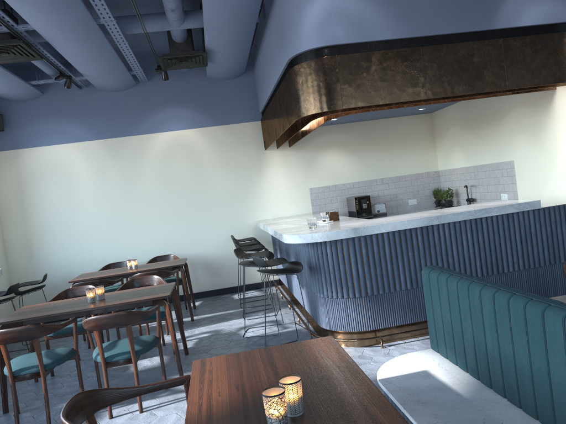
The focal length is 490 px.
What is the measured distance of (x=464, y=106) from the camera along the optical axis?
7238mm

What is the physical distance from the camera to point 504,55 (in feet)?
15.7

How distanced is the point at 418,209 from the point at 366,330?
417cm

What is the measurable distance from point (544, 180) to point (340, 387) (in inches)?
194

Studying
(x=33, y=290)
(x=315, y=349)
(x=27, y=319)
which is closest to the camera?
(x=315, y=349)

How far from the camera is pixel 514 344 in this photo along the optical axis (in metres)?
2.06

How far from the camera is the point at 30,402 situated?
13.9ft

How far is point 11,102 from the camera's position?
7.35 meters

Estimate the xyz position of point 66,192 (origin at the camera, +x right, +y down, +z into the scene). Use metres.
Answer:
(-3.31, -0.29, 7.49)

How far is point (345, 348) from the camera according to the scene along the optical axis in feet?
14.8

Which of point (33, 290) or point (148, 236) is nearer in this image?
point (33, 290)

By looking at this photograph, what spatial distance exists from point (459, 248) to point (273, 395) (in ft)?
11.3

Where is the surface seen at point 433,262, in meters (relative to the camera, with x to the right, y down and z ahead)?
(1.38, 0.47, 4.51)

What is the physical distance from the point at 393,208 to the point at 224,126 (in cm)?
312

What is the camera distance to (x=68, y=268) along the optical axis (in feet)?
24.7

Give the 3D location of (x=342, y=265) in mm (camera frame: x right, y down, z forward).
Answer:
(545, 489, 4452)

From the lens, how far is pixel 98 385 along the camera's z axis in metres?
4.04

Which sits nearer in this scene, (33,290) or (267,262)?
(267,262)

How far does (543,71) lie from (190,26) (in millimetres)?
3862

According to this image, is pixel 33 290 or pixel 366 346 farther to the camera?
pixel 33 290

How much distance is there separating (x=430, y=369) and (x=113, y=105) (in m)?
6.48

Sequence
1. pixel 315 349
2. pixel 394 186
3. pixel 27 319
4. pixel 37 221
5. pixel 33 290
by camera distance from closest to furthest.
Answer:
pixel 315 349
pixel 27 319
pixel 33 290
pixel 37 221
pixel 394 186

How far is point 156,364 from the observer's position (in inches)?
189
